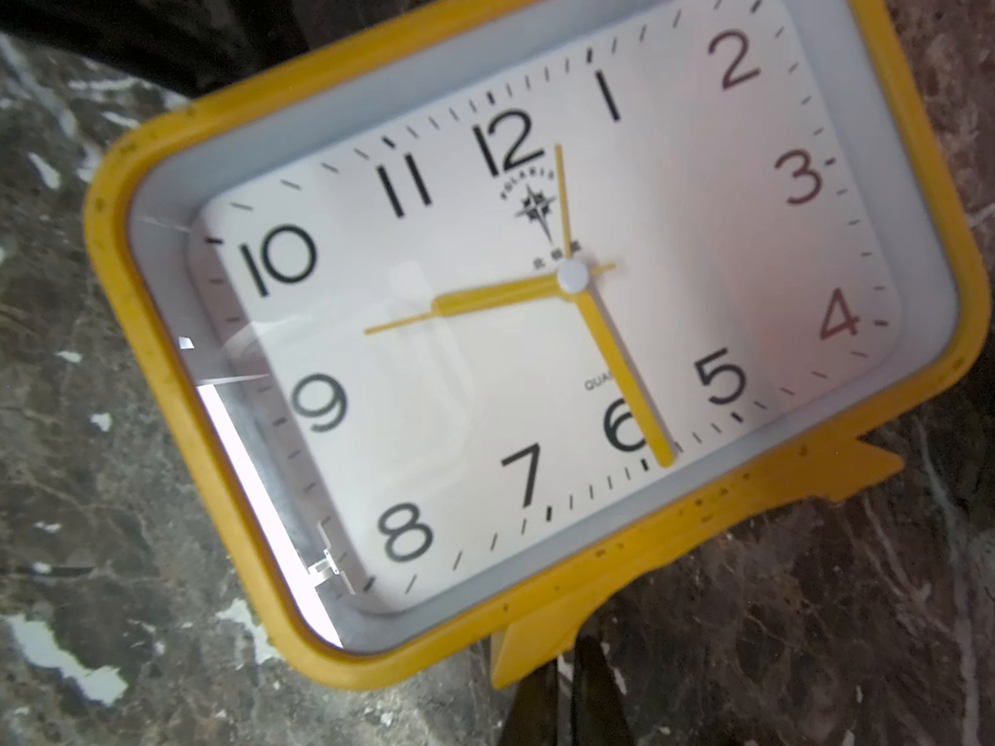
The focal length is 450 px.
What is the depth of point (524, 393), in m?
0.09
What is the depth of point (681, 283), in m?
0.09
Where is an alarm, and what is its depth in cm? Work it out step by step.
Position in the image: (533, 278)
Edge pixels: (188, 466), (930, 130)
Span in the image = √((930 - 188)² + (466 - 130)²) = 815 px
Real span ≈ 14.9 cm
Depth = focal length × real span / span in the image = 450 × 14.9 / 815 = 8.2 cm
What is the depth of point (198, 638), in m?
0.11
